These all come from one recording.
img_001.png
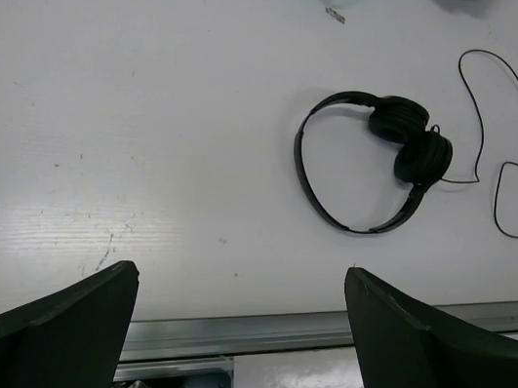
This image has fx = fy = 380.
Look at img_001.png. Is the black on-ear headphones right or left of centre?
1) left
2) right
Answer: 2)
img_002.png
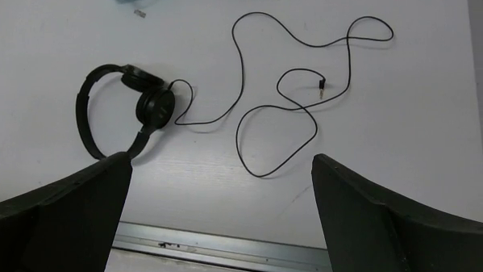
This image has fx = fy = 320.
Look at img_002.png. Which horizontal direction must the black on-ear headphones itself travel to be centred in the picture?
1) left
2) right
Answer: 2)
